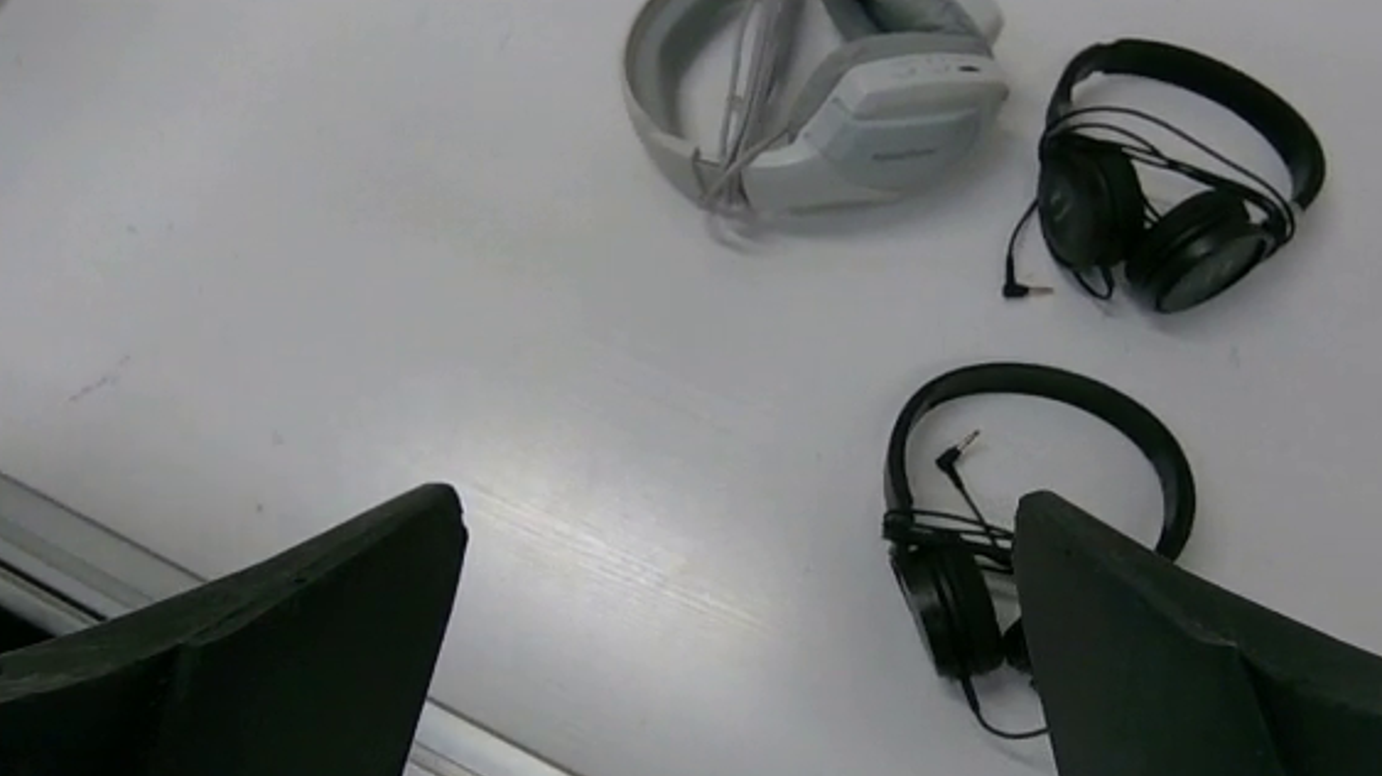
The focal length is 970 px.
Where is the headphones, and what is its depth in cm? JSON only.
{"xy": [904, 99], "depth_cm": 49.7}
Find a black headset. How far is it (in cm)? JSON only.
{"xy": [941, 553], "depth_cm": 43.8}
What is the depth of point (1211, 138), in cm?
57.1
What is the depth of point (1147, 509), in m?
0.493
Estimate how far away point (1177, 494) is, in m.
0.475
